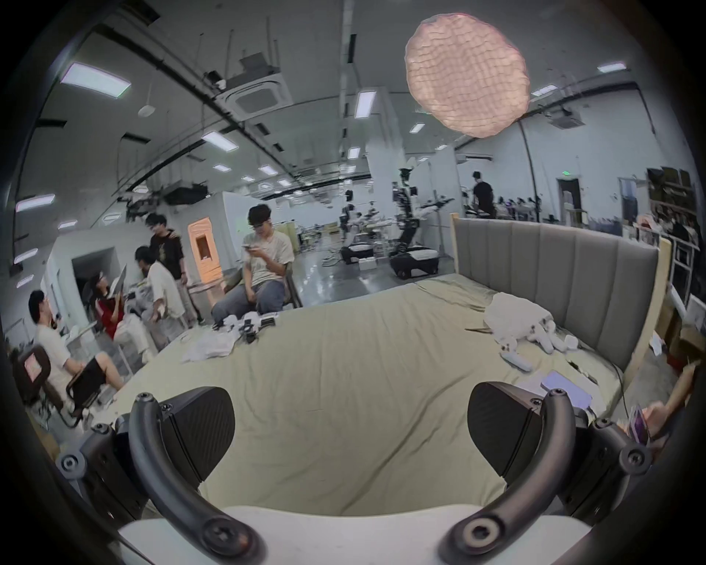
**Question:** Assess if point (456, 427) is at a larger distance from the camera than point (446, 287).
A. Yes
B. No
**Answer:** B. No

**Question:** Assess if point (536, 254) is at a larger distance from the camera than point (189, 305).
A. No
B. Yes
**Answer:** A. No

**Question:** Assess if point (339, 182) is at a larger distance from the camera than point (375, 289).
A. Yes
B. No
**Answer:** A. Yes

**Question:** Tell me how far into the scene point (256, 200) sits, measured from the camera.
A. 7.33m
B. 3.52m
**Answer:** A. 7.33m

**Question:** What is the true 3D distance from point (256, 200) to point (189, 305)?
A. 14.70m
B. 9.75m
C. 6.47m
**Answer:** C. 6.47m

